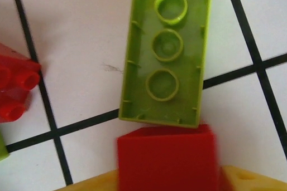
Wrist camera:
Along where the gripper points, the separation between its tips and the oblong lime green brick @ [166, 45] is 3 centimeters.
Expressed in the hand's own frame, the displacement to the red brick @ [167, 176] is 0 centimeters to the left, 2 centimeters up and 2 centimeters back.
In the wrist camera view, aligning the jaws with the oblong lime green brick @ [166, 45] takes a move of 0 centimeters to the left and 5 centimeters up.
